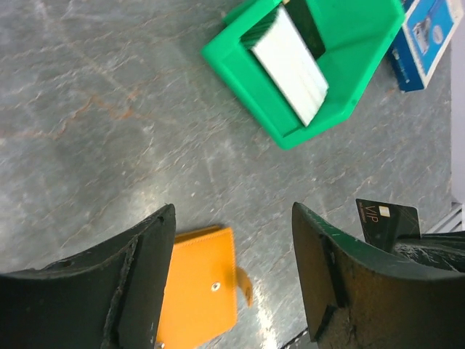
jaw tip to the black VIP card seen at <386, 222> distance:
19.0 cm
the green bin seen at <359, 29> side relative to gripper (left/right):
right
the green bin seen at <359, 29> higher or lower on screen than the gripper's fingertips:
higher
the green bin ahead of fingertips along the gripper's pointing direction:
23.5 cm
